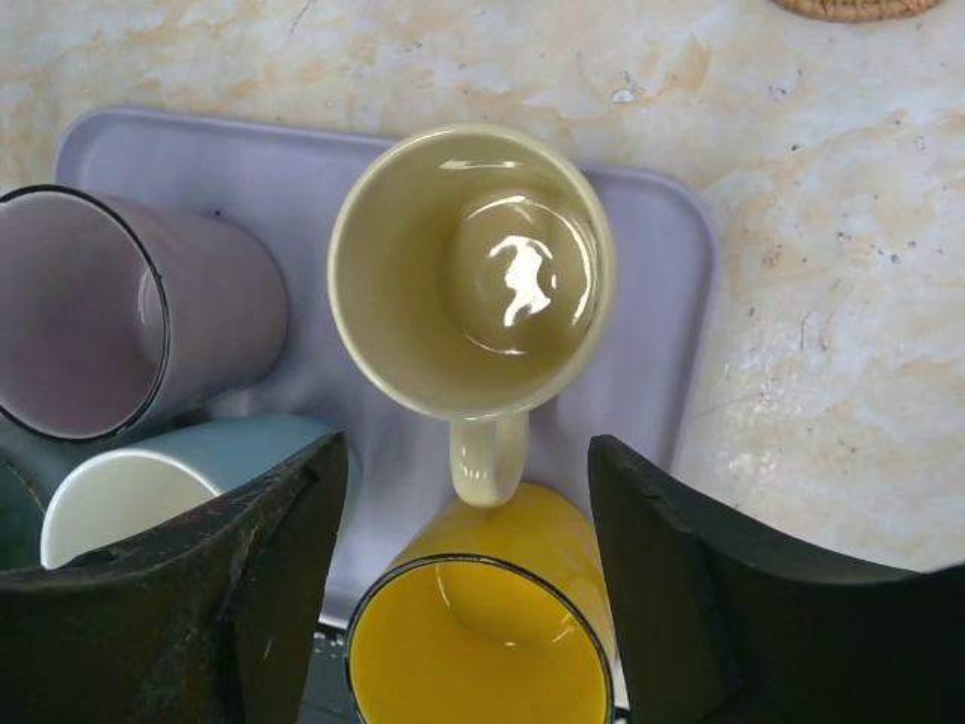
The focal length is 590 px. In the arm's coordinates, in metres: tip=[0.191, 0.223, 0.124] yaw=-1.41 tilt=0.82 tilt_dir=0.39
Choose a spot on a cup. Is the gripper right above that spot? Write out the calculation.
Cup: at (474, 263)
Spot straight below the gripper: (491, 427)
Offset right in the image: about -0.022 m
Offset up in the image: about 0.055 m
Image right, in the arm's axes = (cos(yaw), sin(yaw)) = (cos(-1.41), sin(-1.41)) = (0.160, -0.987)
Image up, in the arm's axes = (-sin(yaw), cos(yaw)) = (0.987, 0.160)
Move = offset right * image right + offset up * image up = -0.022 * (0.160, -0.987) + 0.055 * (0.987, 0.160) = (0.051, 0.031) m
Target = tip + move = (0.191, 0.223) + (0.051, 0.031) = (0.242, 0.254) m
Length of the move = sqrt(0.051^2 + 0.031^2) = 0.060 m
Lined up (within 0.02 m)? 0.060 >= 0.02, so no
